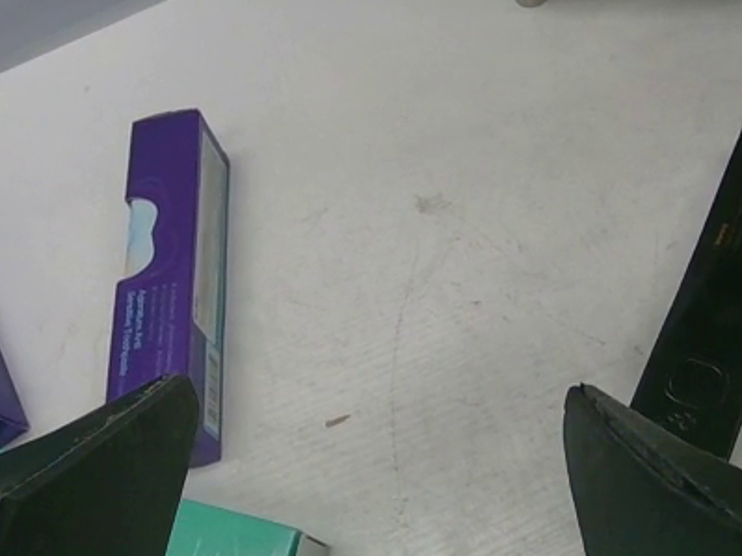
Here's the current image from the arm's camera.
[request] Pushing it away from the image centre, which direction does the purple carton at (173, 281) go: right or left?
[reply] left
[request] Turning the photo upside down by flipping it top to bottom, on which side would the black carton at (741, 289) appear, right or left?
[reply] right
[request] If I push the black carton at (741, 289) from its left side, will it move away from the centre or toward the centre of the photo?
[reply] away from the centre
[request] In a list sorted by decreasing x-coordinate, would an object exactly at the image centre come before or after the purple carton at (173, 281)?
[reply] before
